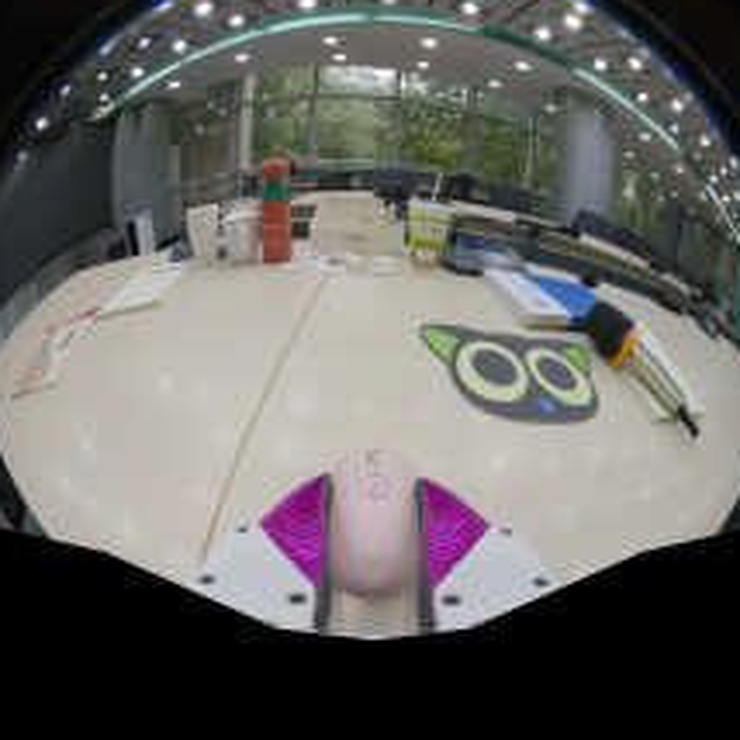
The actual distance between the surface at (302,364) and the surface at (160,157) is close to 5.642 m.
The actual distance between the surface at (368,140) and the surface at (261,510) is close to 5.344 m.
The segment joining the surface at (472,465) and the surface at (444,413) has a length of 0.060 m.
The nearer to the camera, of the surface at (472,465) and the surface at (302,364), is the surface at (472,465).
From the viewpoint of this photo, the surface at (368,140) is 3.888 m away.
